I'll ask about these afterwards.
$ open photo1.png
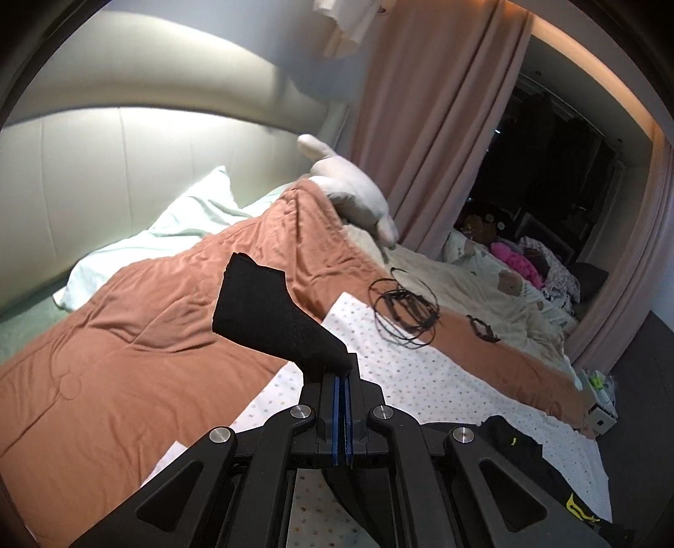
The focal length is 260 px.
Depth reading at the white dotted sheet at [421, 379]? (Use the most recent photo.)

0.564 meters

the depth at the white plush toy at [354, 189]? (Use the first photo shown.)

0.756 meters

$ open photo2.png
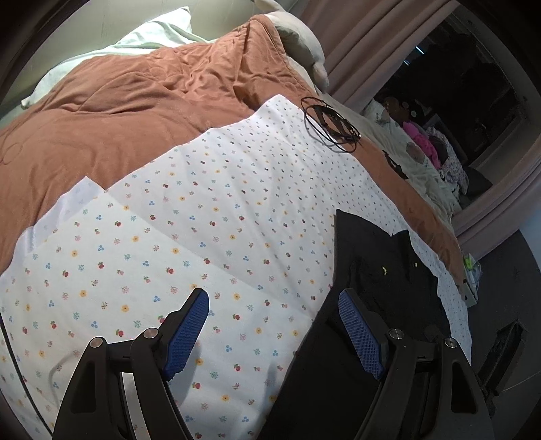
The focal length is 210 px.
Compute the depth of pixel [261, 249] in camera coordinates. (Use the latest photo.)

0.266 meters

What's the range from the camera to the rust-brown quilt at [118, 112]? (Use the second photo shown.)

0.255 meters

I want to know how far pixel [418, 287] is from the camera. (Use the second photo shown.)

0.413 meters

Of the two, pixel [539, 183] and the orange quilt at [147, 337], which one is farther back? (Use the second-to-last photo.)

pixel [539, 183]

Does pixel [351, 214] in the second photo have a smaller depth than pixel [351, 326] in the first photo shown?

yes

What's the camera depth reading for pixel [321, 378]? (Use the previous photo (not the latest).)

0.101 meters

